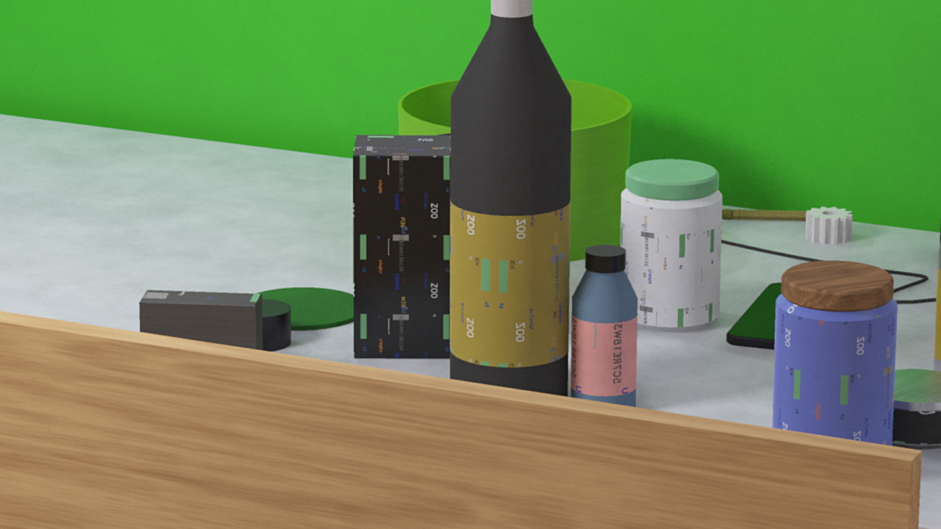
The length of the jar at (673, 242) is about 0.5 feet.
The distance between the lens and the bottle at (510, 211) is 8.5 feet.
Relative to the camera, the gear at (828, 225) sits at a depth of 10.0 feet.
